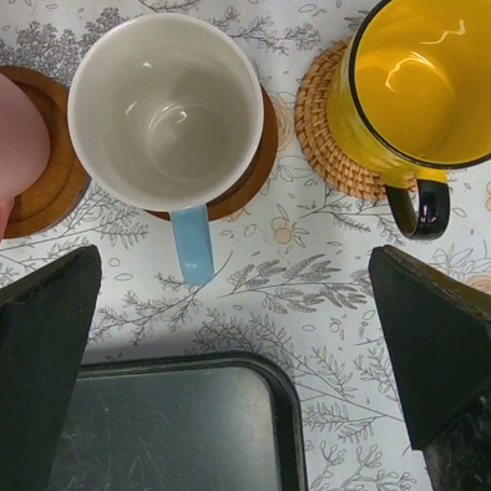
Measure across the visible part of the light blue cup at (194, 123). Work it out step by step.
Real span ≈ 7.7 cm
Edge pixels: (115, 195), (253, 71)
Apparent span = √((253 - 115)² + (195 - 71)²) = 186 px
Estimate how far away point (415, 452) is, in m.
0.311
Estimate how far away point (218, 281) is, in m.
0.313
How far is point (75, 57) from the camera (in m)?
0.315
